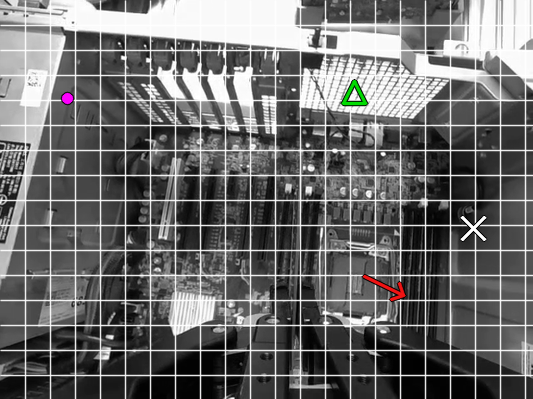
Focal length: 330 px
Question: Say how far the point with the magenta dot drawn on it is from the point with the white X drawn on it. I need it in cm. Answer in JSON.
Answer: {"result_cm": 35.2}

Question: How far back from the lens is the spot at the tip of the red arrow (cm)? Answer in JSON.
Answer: {"result_cm": 32.1}

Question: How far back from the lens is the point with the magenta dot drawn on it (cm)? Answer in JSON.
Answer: {"result_cm": 22.9}

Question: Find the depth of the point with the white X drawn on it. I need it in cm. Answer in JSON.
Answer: {"result_cm": 29.9}

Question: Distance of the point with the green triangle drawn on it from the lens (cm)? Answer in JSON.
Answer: {"result_cm": 27.5}

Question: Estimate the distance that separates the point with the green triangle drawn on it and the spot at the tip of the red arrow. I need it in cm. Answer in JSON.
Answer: {"result_cm": 20.0}

